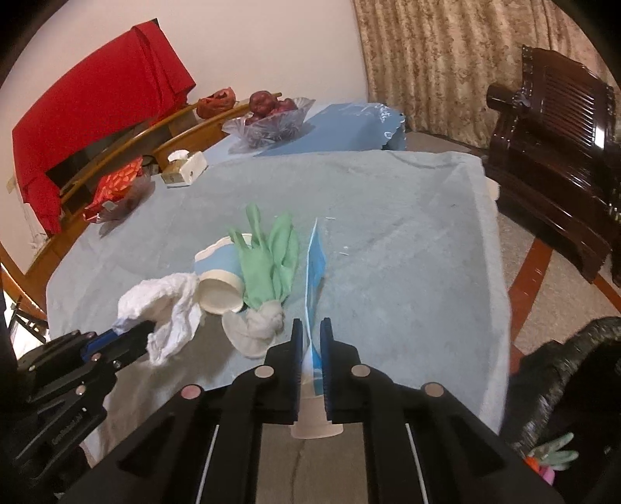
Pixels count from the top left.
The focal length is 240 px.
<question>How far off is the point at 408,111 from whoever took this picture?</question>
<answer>174.1 cm</answer>
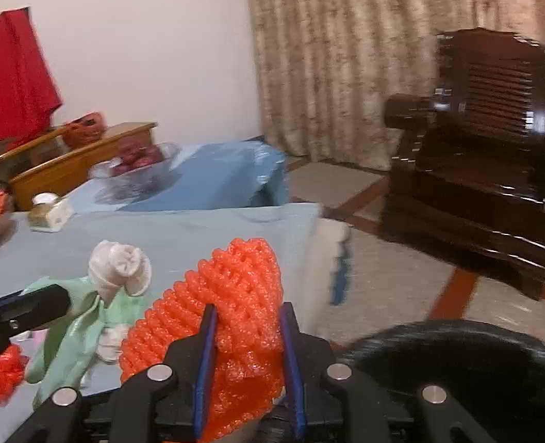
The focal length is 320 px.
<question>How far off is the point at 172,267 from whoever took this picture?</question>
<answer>47.1 cm</answer>
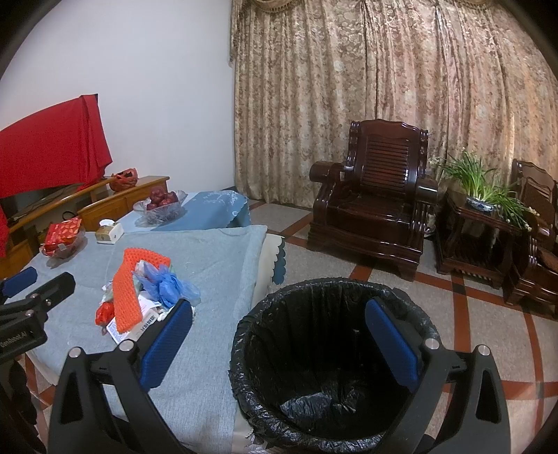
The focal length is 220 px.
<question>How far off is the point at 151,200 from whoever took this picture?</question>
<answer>81.6 cm</answer>
